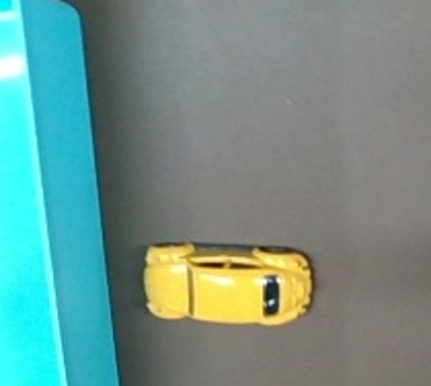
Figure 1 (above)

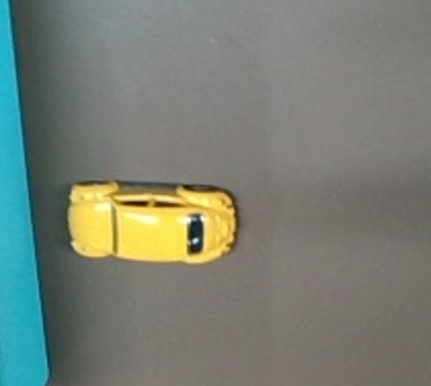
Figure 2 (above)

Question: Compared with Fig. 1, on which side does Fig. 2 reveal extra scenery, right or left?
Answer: right

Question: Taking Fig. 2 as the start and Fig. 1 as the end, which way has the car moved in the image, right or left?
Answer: right

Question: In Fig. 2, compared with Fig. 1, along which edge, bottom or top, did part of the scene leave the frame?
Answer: top

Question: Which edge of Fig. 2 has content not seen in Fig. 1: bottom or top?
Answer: bottom

